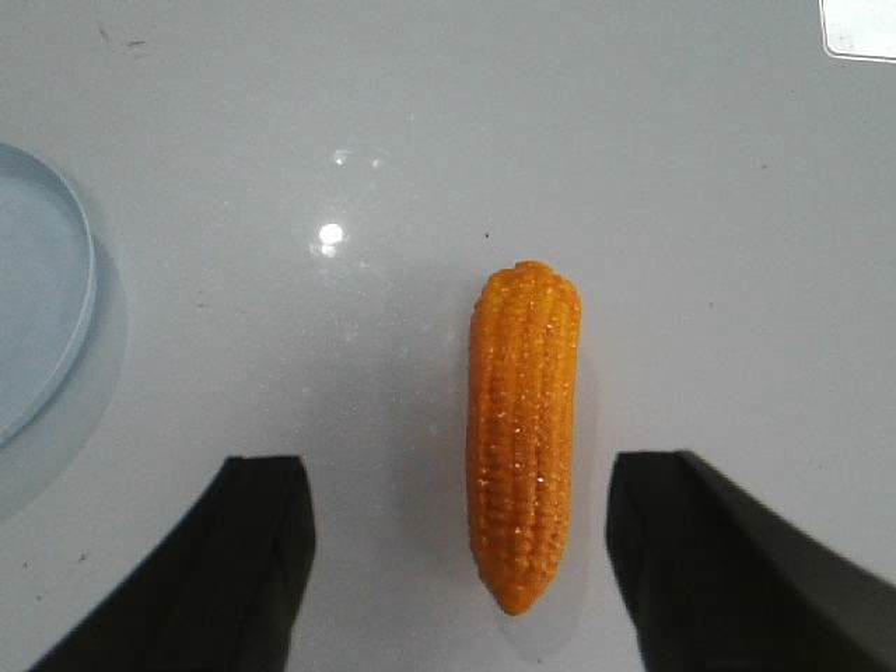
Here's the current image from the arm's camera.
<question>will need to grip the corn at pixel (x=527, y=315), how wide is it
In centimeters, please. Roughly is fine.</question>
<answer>about 4 cm</answer>
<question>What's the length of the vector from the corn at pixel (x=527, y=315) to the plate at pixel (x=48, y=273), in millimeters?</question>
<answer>about 235 mm</answer>
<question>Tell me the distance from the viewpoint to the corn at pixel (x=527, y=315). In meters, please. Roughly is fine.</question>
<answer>about 0.27 m</answer>
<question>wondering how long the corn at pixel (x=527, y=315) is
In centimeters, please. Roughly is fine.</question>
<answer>about 14 cm</answer>
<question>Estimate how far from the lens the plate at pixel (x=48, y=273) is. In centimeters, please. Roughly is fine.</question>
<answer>about 34 cm</answer>
